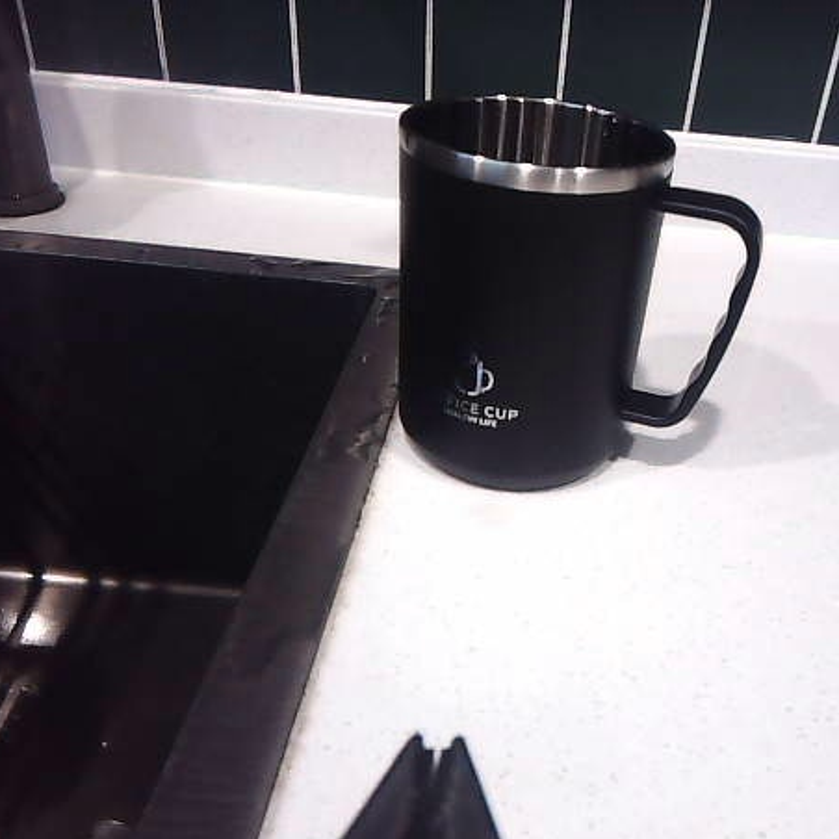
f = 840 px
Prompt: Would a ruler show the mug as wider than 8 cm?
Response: yes

